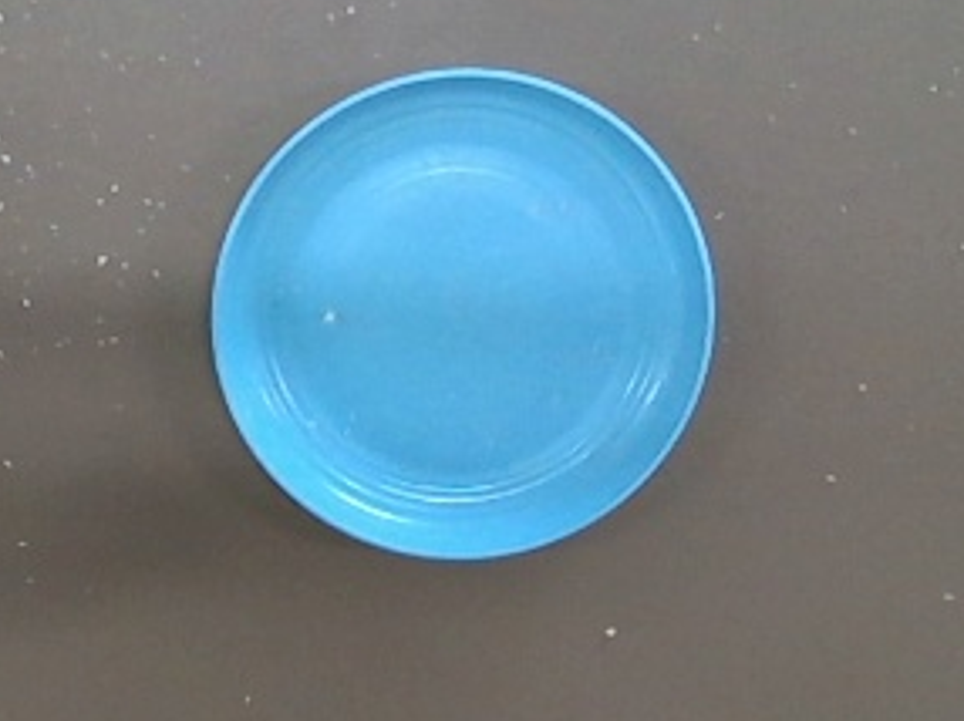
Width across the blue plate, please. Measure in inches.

7.8 in

